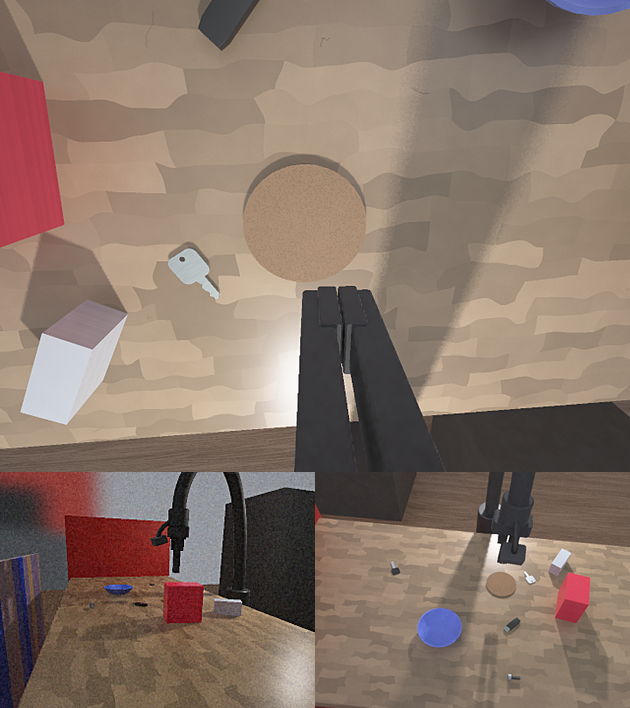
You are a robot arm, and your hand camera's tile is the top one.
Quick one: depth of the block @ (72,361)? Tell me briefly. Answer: The block @ (72,361) is at a depth of 6.8 inches.
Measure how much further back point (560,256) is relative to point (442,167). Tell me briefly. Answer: The extra depth of point (560,256) over point (442,167) is 1.1 inches.
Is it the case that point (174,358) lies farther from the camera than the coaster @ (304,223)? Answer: yes
